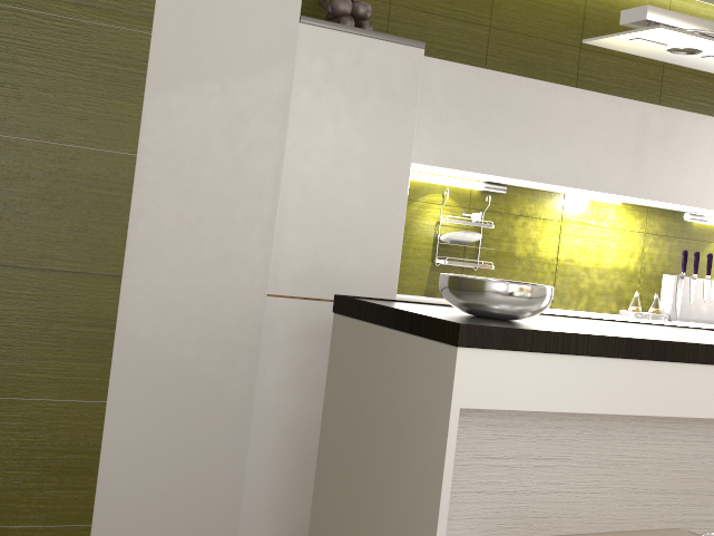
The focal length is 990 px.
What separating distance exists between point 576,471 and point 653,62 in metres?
2.79

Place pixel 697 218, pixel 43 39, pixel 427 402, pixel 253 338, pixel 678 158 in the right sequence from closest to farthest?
pixel 427 402 < pixel 43 39 < pixel 253 338 < pixel 678 158 < pixel 697 218

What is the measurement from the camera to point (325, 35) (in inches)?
141

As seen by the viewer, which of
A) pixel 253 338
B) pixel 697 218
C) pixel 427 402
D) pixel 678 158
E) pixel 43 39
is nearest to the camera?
pixel 427 402

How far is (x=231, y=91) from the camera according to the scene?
3.43m

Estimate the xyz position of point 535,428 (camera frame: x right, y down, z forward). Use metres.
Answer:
(0.47, 0.43, 2.71)

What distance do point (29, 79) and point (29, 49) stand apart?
0.32 feet

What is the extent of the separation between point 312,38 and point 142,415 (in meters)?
1.47

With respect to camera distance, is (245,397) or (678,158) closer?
(245,397)

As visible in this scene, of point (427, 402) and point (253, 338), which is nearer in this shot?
point (427, 402)

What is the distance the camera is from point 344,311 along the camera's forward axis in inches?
112

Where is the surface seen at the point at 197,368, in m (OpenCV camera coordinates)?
(-0.56, 0.35, 3.46)

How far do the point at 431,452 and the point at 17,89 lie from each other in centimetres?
176

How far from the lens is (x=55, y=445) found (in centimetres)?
324

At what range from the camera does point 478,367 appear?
236cm

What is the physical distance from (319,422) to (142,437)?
0.67 metres

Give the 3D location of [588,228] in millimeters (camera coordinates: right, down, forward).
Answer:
(1107, -190, 4808)

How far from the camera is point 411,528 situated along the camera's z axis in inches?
96.0

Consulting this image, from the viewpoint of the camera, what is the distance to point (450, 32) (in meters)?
4.37

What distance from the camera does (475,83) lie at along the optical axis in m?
4.05

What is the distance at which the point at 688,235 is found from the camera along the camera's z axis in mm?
5109

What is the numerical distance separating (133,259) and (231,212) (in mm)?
386

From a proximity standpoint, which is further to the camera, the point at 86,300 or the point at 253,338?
the point at 253,338
